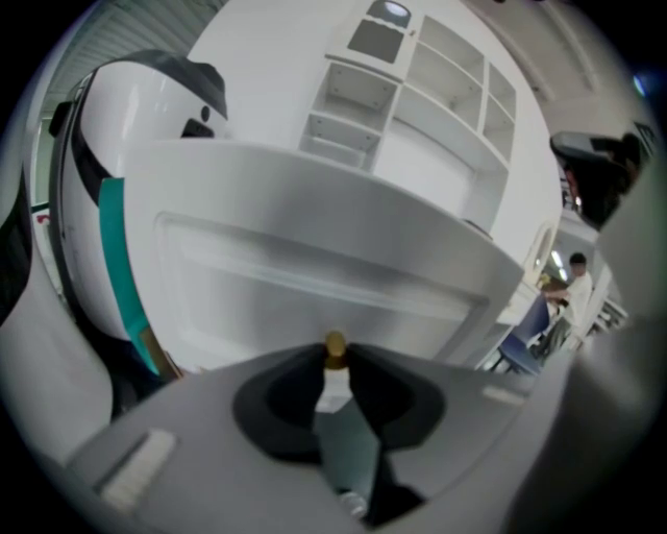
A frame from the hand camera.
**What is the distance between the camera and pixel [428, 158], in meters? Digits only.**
0.650

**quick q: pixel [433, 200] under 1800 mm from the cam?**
yes

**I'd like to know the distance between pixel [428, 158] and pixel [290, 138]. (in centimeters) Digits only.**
70.0

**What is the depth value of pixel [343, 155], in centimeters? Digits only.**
64.1

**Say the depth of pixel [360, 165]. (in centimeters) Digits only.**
66.3

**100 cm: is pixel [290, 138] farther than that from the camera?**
no

